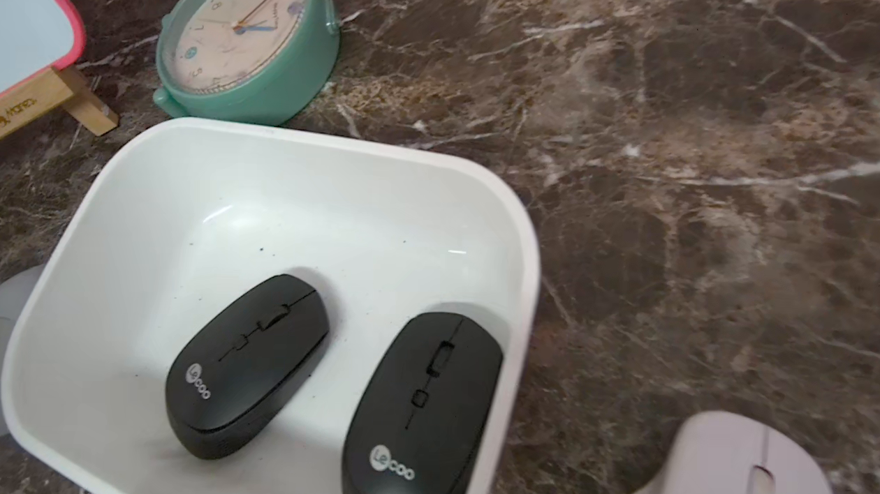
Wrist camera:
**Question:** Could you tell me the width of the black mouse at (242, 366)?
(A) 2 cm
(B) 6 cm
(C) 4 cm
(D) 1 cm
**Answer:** (B) 6 cm

